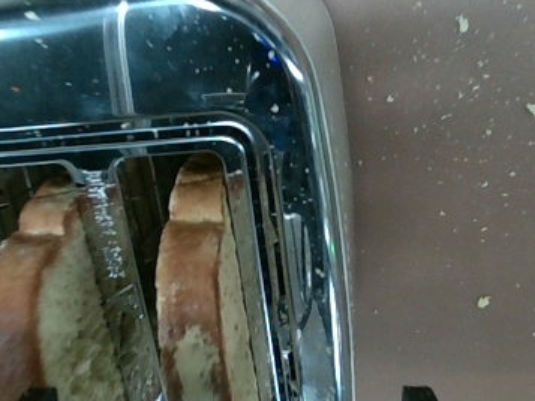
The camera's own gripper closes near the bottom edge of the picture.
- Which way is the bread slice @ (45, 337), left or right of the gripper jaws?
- Left.
